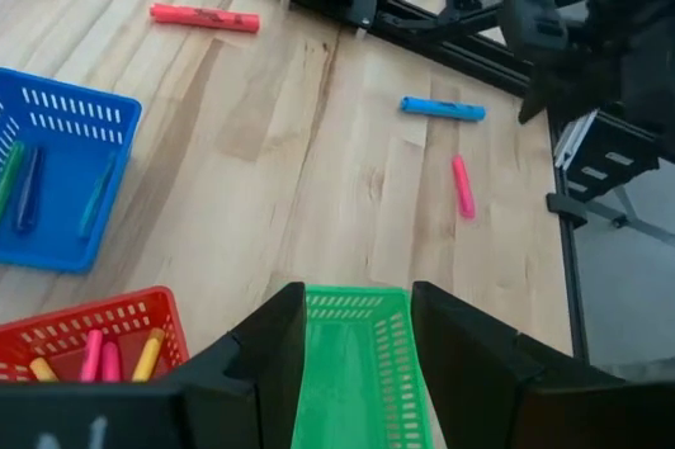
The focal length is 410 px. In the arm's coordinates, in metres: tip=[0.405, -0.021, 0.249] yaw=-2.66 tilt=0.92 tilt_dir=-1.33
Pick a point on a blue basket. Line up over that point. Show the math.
Blue basket: at (24, 165)
Spot straight below the gripper: (241, 415)
Gap right in the picture ≈ -0.204 m
Gap up in the picture ≈ 0.186 m
Picture right, in the arm's axes = (cos(yaw), sin(yaw)) = (cos(-2.66), sin(-2.66)) = (-0.886, -0.463)
Picture up, in the arm's axes = (-sin(yaw), cos(yaw)) = (0.463, -0.886)
Move = gap right · picture right + gap up · picture up = -0.204 · (-0.886, -0.463) + 0.186 · (0.463, -0.886) = (0.267, -0.070) m
Goal = tip + move = (0.405, -0.021) + (0.267, -0.070) = (0.672, -0.091) m
Length of the move = √(0.267² + (-0.070)²) = 0.276 m
Already lined up (within 0.02 m)? 0.276 ≥ 0.02, so no
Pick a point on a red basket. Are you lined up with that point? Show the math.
Red basket: at (81, 349)
Spot straight below the gripper: (241, 415)
Gap right in the picture ≈ -0.122 m
Gap up in the picture ≈ 0.040 m
Picture right, in the arm's axes = (cos(yaw), sin(yaw)) = (cos(-2.66), sin(-2.66)) = (-0.886, -0.463)
Picture up, in the arm's axes = (-sin(yaw), cos(yaw)) = (0.463, -0.886)
Move = gap right · picture right + gap up · picture up = -0.122 · (-0.886, -0.463) + 0.040 · (0.463, -0.886) = (0.127, 0.021) m
Goal = tip + move = (0.405, -0.021) + (0.127, 0.021) = (0.532, 0.000) m
Length of the move = √(0.127² + 0.021²) = 0.129 m
Lined up (within 0.02 m)? 0.129 ≥ 0.02, so no
